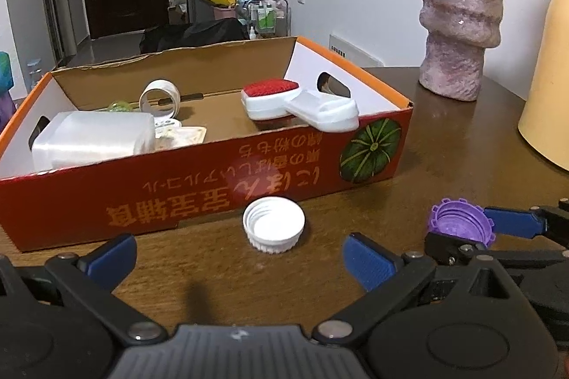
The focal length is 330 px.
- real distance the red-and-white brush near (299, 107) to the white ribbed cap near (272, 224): 81 mm
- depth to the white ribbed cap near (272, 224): 214 mm
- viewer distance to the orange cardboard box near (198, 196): 218 mm
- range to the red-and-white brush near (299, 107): 219 mm
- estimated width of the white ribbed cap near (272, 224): 41 mm
